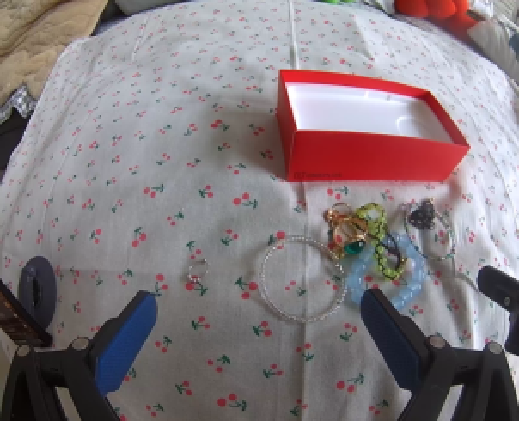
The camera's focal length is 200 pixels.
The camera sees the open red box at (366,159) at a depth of 7 in.
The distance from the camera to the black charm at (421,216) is 7 in.
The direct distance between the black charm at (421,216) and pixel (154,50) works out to 19 in.
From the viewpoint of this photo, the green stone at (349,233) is 7 in away.
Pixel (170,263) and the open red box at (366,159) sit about 7 in from each other.
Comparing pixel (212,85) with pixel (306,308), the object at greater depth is pixel (212,85).
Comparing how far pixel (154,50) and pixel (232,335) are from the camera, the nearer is pixel (232,335).
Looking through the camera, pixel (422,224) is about 7 in away.
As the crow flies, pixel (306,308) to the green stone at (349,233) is 3 in.
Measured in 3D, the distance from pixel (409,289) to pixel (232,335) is 5 in.
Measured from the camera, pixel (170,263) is 7 in away.
